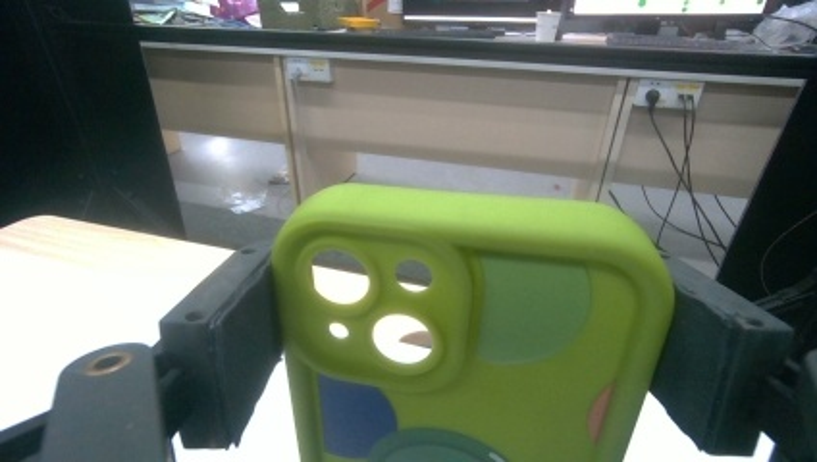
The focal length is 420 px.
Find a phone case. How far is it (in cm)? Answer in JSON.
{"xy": [484, 362], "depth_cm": 8.6}
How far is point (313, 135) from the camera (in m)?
1.684
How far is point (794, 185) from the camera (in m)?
0.980
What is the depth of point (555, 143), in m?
1.461
